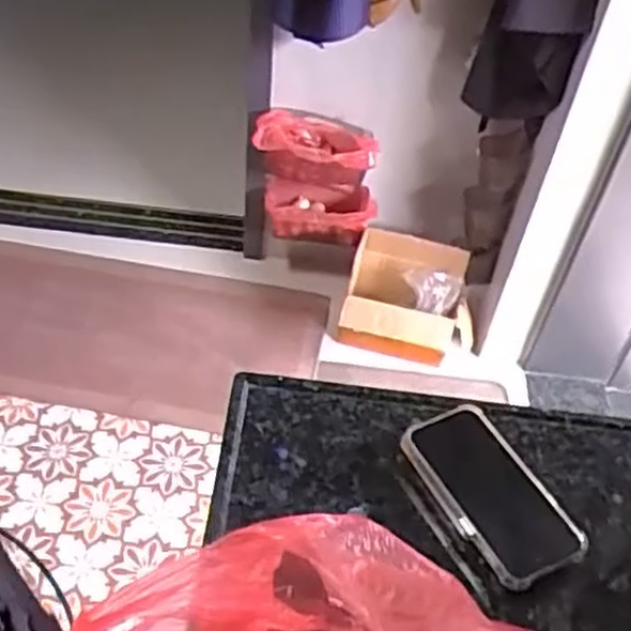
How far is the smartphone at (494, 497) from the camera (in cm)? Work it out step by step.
Opposite edges: (426, 420), (553, 572)
Real span across the line of sight ≈ 15.9 cm
Apparent span = √((553 - 426)² + (572 - 420)²) = 198 px
Focal length ≈ 780 px
Depth = focal length × real span / apparent span = 780 × 15.9 / 198 = 62.6 cm
